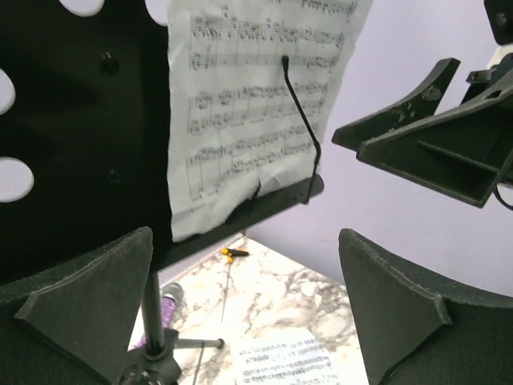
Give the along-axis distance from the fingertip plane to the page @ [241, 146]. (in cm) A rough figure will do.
about 11 cm
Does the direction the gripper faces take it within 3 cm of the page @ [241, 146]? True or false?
false
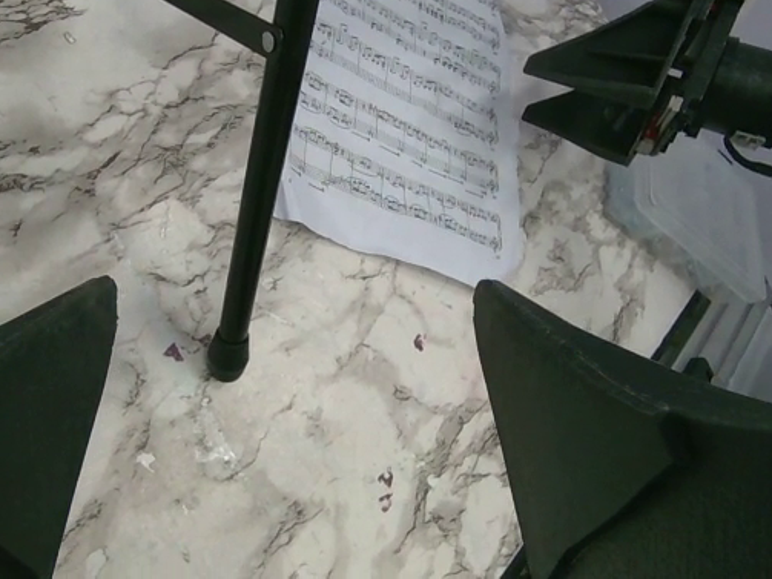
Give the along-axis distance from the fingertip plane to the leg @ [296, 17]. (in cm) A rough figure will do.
about 8 cm
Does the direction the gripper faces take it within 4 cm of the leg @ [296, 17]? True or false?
true
